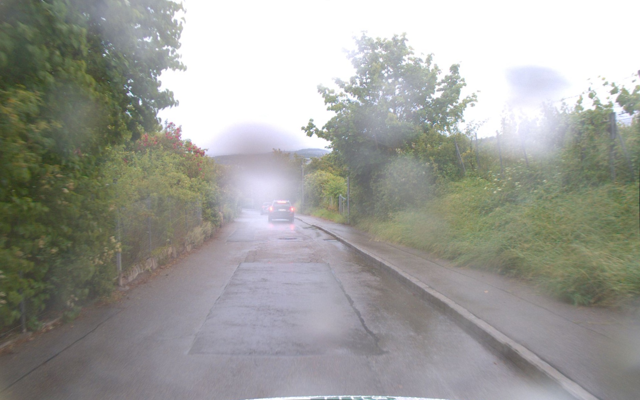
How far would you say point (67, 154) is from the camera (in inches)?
232

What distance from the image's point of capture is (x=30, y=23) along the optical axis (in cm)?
403

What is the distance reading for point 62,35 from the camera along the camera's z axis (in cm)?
419

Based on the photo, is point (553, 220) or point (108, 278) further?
point (553, 220)

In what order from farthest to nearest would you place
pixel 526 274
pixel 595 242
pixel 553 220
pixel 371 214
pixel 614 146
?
1. pixel 371 214
2. pixel 614 146
3. pixel 553 220
4. pixel 526 274
5. pixel 595 242

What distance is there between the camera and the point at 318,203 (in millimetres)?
52035

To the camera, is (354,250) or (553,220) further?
(354,250)

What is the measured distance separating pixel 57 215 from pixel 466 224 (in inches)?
371

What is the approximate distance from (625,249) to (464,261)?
372cm

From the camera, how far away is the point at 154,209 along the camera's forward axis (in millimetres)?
11015

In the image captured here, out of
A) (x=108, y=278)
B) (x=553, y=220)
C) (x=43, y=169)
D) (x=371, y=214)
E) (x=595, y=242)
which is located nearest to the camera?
(x=43, y=169)

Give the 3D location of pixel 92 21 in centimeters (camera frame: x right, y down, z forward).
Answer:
(-237, -170, 548)

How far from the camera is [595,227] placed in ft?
27.0

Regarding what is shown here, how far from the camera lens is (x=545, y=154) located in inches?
517

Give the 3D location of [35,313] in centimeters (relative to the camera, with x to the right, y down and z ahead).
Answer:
(-327, 126, 608)

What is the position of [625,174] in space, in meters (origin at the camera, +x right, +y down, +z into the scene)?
(5.58, -0.40, 10.02)

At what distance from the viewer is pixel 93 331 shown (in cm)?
609

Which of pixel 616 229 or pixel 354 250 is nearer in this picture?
pixel 616 229

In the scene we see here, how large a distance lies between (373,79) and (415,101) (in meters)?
2.37

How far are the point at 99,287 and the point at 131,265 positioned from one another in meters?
2.03

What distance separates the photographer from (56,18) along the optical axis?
4.09 m

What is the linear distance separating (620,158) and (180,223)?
33.8 feet

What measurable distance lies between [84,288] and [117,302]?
488 mm
